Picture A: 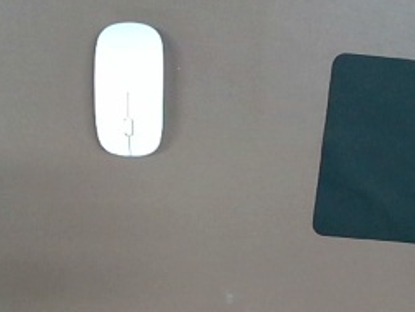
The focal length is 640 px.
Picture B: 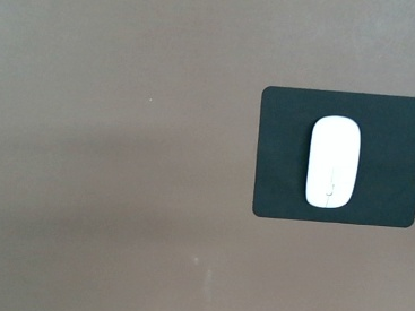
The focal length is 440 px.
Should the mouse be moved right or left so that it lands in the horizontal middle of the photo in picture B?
left
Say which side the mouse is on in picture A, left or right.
left
